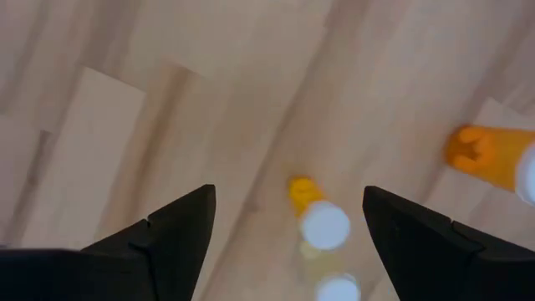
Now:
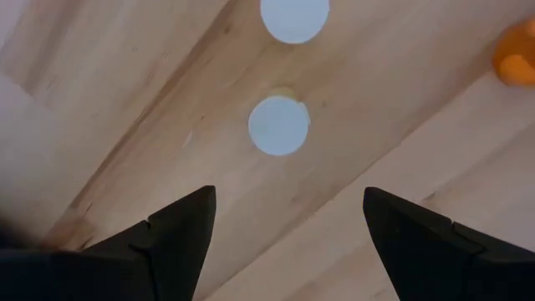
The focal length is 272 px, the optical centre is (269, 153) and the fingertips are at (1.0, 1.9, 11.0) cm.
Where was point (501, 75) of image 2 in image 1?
[457, 168]
